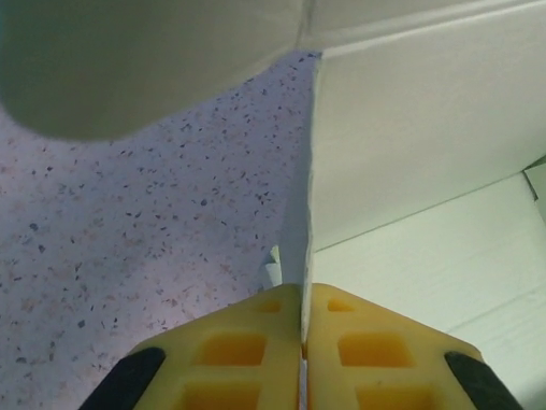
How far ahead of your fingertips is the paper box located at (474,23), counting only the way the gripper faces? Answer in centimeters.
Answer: 1.2 centimeters
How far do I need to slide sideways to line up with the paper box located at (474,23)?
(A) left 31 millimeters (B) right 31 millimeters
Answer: B
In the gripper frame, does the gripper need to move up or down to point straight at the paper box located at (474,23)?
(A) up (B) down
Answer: A
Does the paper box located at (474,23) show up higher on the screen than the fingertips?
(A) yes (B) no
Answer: A
